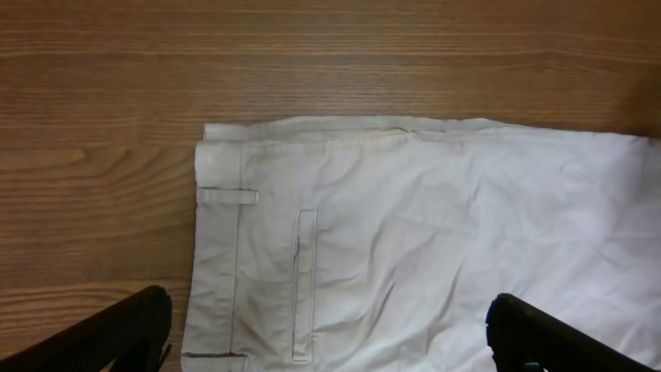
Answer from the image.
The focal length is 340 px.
the cloth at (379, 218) left/right of gripper:
Right.
tool tip to the cloth along axis:
22.2 cm.
